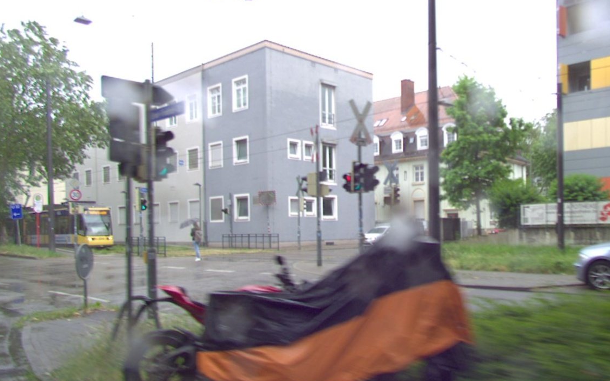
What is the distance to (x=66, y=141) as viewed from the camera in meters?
39.9

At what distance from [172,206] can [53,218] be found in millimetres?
11528

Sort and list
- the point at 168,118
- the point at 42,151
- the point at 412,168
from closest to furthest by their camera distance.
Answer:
1. the point at 42,151
2. the point at 168,118
3. the point at 412,168

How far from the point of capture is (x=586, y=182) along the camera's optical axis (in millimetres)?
21276

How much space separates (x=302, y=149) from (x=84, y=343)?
17.8 m

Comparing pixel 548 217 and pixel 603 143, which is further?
pixel 603 143

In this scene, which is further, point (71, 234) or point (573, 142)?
point (71, 234)

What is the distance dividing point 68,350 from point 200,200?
1495 centimetres

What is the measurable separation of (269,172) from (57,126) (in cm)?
1464

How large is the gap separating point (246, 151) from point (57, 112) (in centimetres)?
1315

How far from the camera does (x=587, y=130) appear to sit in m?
25.1

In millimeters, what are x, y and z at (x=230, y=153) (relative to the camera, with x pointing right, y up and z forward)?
(-5084, 2458, 38920)

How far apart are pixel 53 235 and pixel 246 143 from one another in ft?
42.2

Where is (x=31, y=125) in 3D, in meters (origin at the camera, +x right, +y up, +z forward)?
(-17.89, 4.04, 38.39)

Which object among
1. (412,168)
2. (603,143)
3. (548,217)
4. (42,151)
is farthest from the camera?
(412,168)

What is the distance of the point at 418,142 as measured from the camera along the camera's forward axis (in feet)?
205

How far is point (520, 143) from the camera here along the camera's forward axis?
83.3ft

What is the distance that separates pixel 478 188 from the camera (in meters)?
26.3

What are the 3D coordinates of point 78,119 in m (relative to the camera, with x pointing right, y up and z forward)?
(-15.22, 4.58, 39.08)

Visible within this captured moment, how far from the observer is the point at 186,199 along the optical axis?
141 feet

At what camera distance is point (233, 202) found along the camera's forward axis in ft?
126

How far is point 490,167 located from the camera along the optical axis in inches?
981

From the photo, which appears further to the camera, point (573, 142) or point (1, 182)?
point (1, 182)
